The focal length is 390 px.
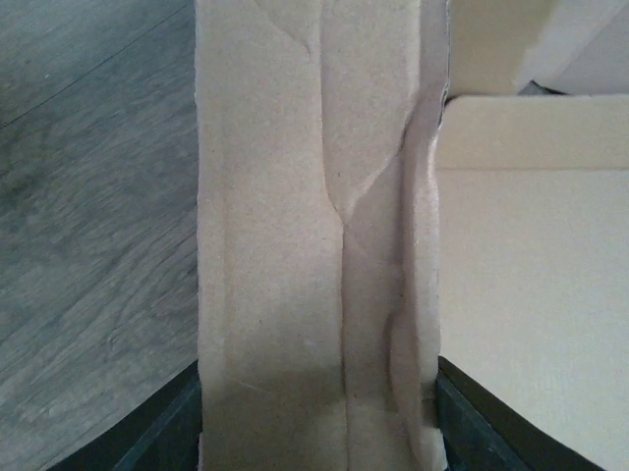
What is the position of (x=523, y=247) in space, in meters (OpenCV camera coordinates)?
(0.134, 0.006, 0.251)

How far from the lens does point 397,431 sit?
0.084 m

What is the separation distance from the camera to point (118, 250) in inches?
10.76

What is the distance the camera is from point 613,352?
0.242 m

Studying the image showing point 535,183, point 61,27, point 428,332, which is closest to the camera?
point 428,332

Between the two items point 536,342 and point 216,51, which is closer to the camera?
point 216,51

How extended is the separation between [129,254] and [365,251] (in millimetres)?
237

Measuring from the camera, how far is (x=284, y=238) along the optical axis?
0.279 feet

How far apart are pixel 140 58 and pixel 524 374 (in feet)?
1.150

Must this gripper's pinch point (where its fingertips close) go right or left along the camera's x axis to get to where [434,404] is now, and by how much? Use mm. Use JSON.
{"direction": "right", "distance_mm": 24}

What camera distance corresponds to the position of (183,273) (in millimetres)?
270

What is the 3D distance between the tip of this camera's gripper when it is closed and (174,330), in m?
0.199

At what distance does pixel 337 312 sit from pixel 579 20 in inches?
12.81

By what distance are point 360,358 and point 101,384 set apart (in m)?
0.247

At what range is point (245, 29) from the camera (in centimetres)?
8.9

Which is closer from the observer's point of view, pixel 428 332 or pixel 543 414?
pixel 428 332

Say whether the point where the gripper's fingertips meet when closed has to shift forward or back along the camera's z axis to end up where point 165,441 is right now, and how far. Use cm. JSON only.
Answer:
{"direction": "back", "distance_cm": 2.7}

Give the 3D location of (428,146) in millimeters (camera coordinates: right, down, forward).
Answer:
(23, -19, 81)

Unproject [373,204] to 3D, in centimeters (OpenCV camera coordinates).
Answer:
(1.2, -0.8, 8.6)

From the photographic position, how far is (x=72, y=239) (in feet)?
0.903

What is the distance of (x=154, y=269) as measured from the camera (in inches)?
10.66

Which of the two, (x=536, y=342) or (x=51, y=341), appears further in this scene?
(x=51, y=341)

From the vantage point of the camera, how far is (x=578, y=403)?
0.235m

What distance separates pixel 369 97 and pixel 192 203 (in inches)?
8.52

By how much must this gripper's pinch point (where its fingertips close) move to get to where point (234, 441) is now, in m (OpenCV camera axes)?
(-0.018, 0.008, -0.015)

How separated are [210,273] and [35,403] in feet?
0.883

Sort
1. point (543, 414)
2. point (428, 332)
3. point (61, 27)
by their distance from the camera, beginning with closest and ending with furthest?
point (428, 332) → point (543, 414) → point (61, 27)
